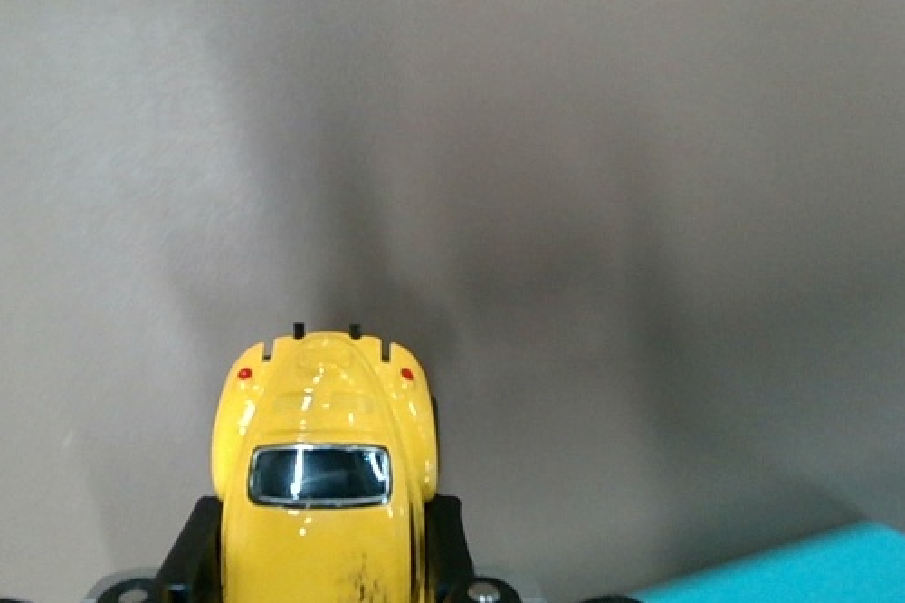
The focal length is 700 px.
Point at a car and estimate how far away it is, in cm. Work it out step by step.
Location: (323, 460)
Edge pixels: (223, 510), (424, 510)
Size in pixels = 424 - 223 = 201 px
Actual size: about 4.0 cm
Distance = focal length * actual size / size in pixels = 700 * 4.0 / 201 = 13.9 cm
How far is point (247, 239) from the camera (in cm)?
23.4
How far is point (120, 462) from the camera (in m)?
0.24
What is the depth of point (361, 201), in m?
0.24
